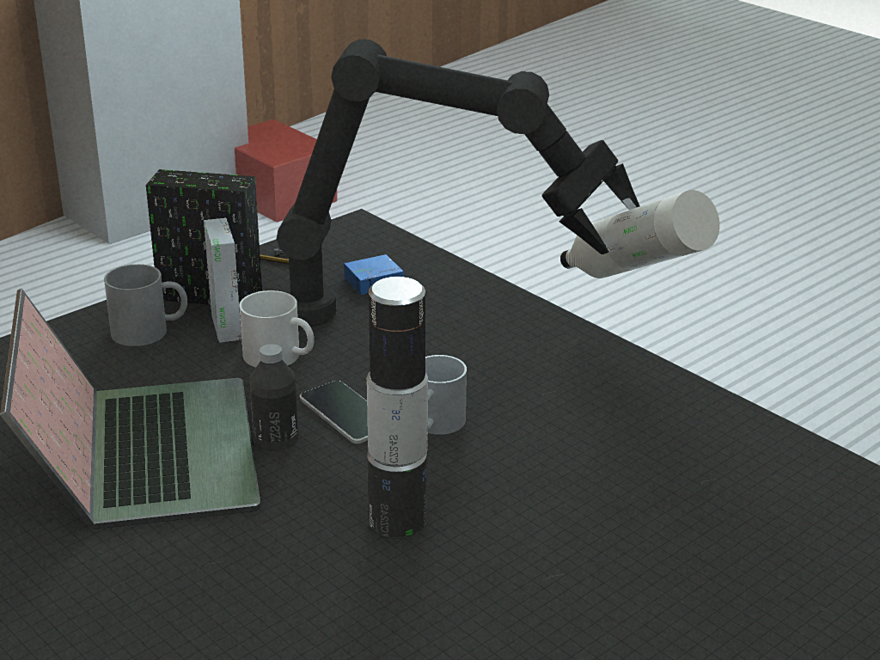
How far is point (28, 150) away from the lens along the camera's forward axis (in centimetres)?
457.8

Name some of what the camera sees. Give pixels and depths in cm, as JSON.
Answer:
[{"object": "laptop", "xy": [127, 436], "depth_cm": 193.1}, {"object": "can", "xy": [396, 498], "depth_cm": 172.3}]

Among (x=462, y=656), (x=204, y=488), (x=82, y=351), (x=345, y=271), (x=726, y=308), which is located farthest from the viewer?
(x=726, y=308)

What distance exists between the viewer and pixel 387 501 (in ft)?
5.668

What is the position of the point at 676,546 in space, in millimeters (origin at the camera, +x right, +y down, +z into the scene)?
(297, 272, 1749)

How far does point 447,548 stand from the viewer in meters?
1.742

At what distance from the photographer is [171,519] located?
178.4 cm

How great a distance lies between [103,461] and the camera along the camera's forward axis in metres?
1.878

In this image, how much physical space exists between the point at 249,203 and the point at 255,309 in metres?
0.182

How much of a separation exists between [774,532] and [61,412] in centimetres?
94.2

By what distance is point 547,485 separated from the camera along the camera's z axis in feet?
6.100

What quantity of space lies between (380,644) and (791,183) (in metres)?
3.839

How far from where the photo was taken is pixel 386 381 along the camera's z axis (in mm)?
1642

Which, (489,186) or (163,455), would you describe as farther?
(489,186)

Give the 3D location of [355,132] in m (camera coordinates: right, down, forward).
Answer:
(-0.127, -0.295, 2.086)

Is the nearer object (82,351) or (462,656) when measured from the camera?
(462,656)

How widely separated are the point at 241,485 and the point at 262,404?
0.120m

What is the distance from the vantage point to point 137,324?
2.152m
